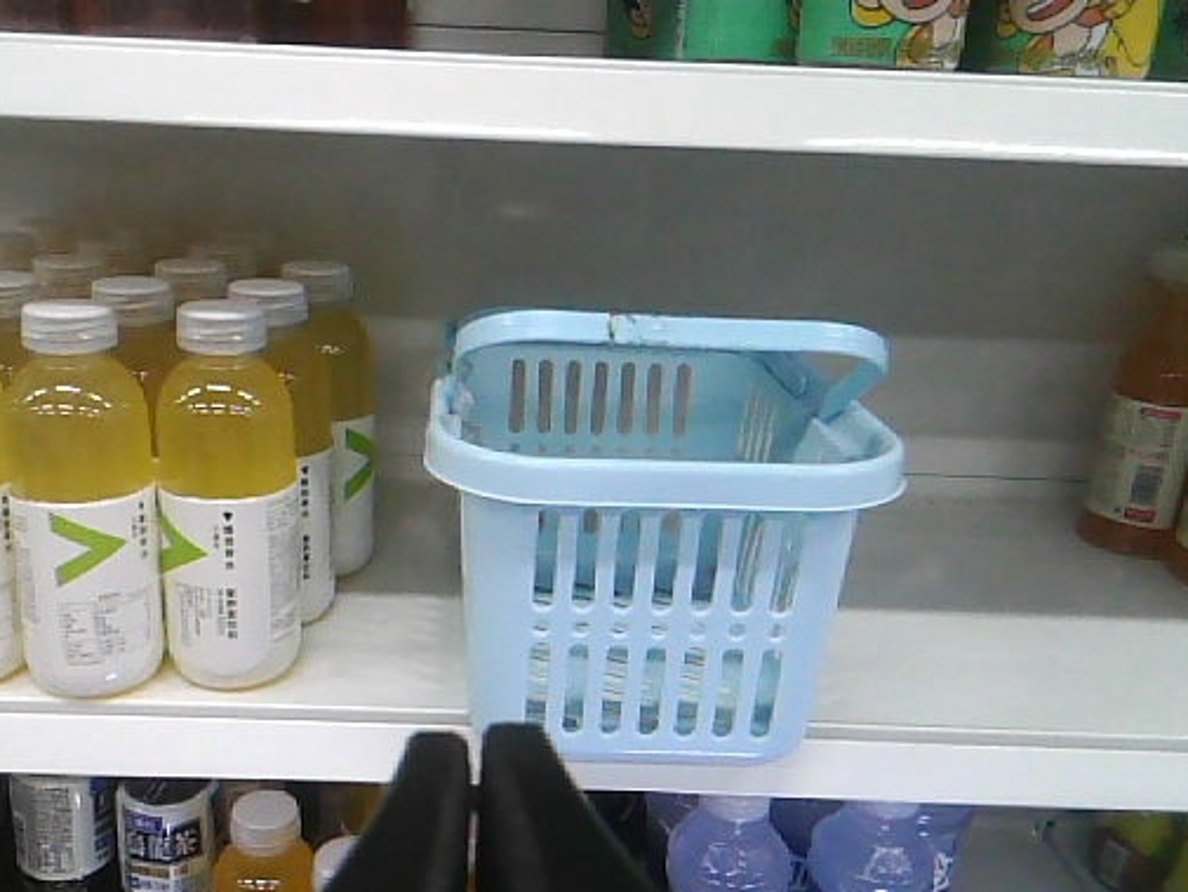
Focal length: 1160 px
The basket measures 15.9 cm across.
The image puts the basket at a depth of 48.6 cm.
